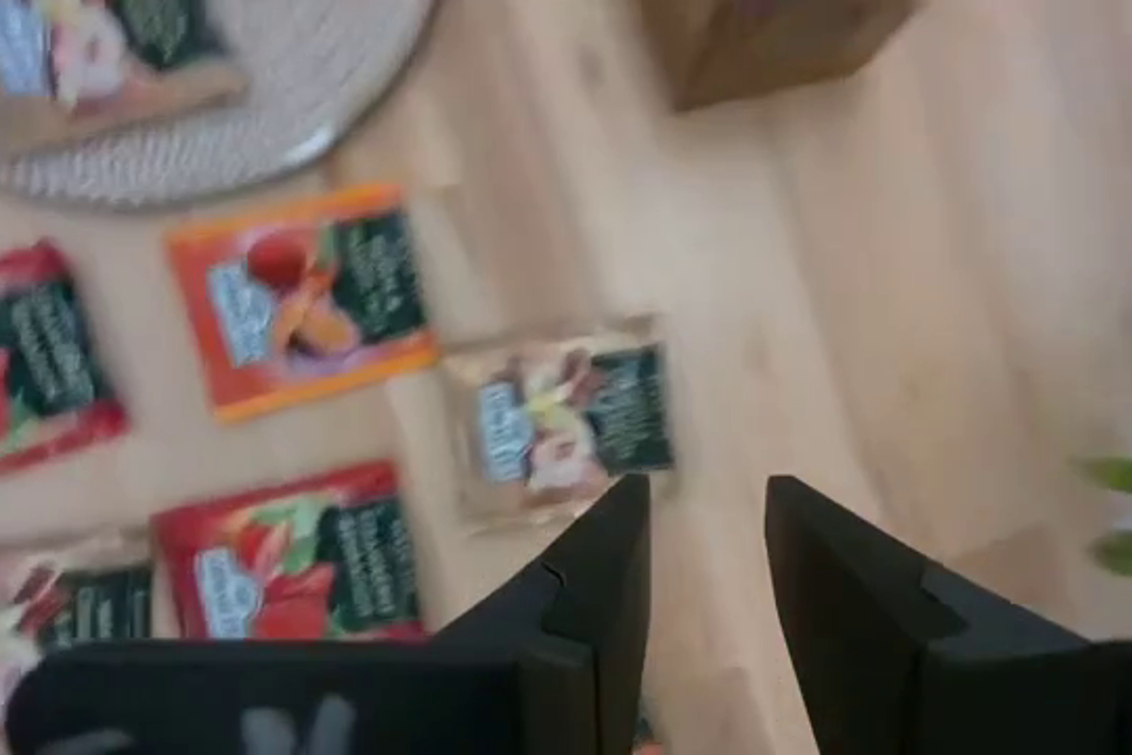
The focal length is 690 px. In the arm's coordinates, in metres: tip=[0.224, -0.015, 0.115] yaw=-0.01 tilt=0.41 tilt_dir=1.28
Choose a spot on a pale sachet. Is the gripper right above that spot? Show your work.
Pale sachet: pixel (562, 420)
Where the gripper would land: (629, 444)
Offset right in the image ~ -0.023 m
Offset up in the image ~ 0.009 m
Image right, in the arm's axes = (cos(yaw), sin(yaw)) = (cos(-0.01), sin(-0.01)) = (1.000, -0.010)
Image up, in the arm's axes = (-sin(yaw), cos(yaw)) = (0.010, 1.000)
Move = offset right * image right + offset up * image up = -0.023 * (1.000, -0.010) + 0.009 * (0.010, 1.000) = (-0.023, 0.009) m
Target = tip + move = (0.224, -0.015) + (-0.023, 0.009) = (0.201, -0.006) m
Length of the move = sqrt((-0.023)**2 + 0.009**2) = 0.025 m
Lined up (within 0.02 m)? 0.025 >= 0.02, so no
